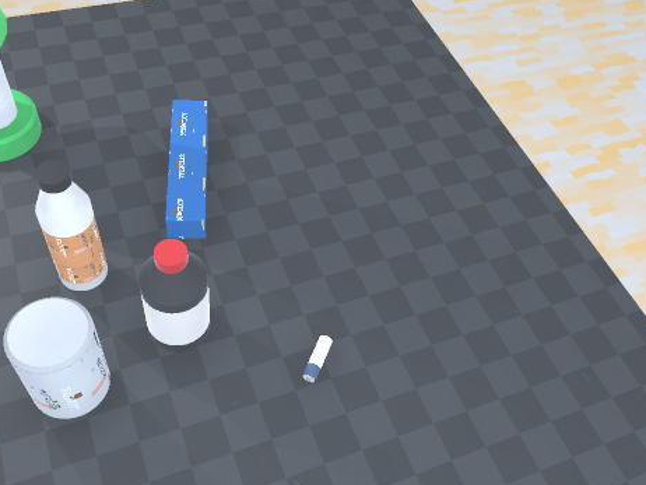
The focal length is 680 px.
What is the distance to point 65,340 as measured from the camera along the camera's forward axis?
1.890ft

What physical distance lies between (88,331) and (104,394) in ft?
0.333

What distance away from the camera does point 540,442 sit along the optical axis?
2.256 ft

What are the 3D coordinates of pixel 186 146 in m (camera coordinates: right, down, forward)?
(-0.166, -0.117, 0.821)

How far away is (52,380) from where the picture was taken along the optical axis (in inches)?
22.62

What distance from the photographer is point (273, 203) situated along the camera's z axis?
83.0 cm

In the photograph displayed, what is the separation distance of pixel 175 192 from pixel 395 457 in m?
0.379

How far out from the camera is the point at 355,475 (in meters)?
0.647

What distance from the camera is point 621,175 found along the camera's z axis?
2.149m

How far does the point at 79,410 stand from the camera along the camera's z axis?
0.635 m

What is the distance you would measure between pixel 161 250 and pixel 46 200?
11.9 centimetres

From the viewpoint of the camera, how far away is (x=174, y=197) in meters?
0.772

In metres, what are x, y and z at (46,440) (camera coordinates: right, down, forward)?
(-0.259, 0.186, 0.633)

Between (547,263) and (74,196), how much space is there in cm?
54.5
